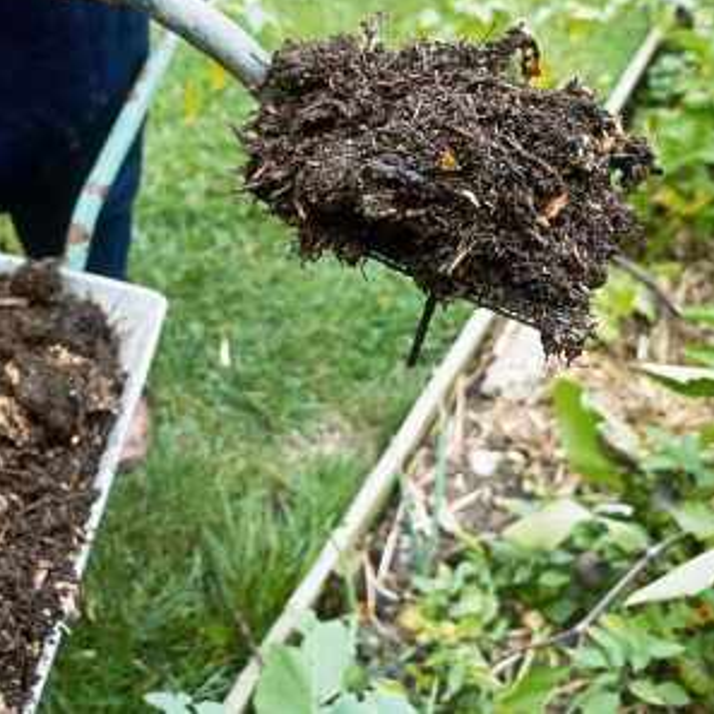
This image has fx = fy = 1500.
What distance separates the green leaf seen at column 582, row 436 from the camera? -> 117.4cm
